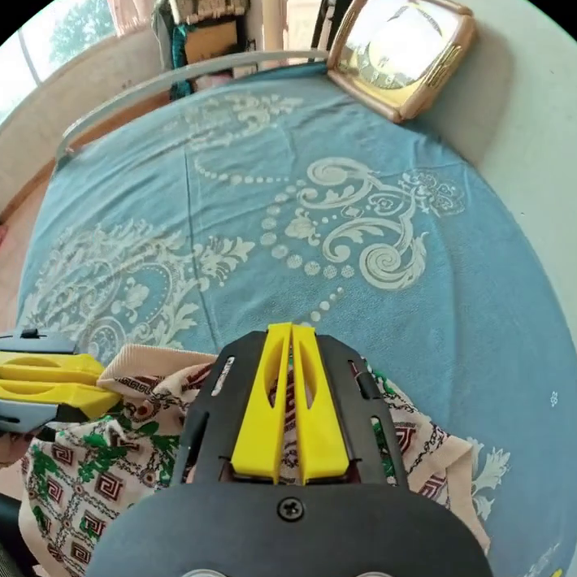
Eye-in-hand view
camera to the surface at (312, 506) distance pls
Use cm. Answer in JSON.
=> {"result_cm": 3.6}
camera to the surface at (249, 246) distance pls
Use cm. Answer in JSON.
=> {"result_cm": 31.8}
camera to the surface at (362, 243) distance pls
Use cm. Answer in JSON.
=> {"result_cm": 31.4}
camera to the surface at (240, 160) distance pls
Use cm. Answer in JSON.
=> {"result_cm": 40.1}
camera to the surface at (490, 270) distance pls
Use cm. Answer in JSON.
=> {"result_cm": 29.2}
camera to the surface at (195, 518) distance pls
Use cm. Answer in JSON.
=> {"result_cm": 3.2}
